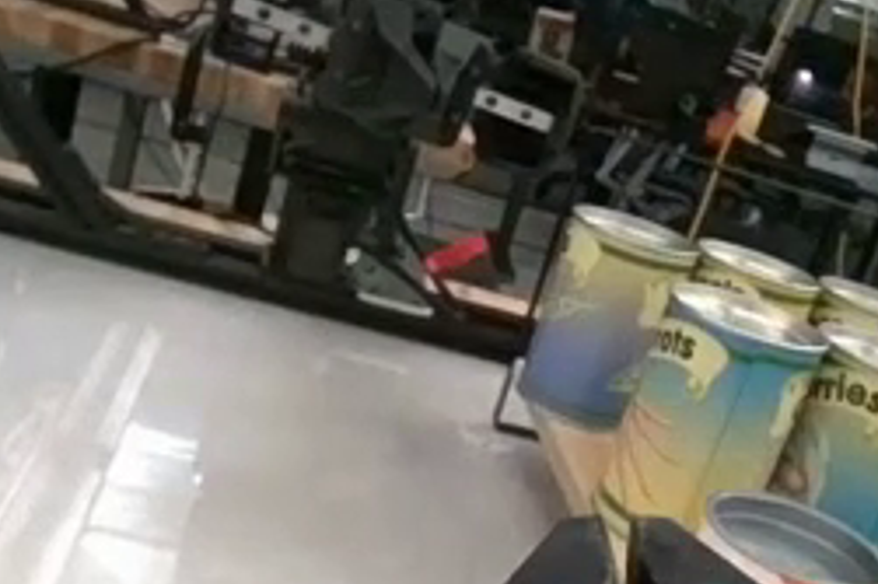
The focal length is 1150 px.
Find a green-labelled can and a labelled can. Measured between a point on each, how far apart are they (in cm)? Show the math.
Green-labelled can: at (729, 368), depth ≈ 43.7 cm
Labelled can: at (620, 267), depth ≈ 54.8 cm
Offset in the image plane ≈ 6.1 cm
Depth offset = 54.8 - 43.7 = 11.1 cm
Total distance = √(offset in the image plane² + depth offset²) = √(6.1² + 11.1²) = 12.7 cm
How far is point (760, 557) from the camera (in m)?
0.350
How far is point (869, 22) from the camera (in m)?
4.500
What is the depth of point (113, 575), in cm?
41.1
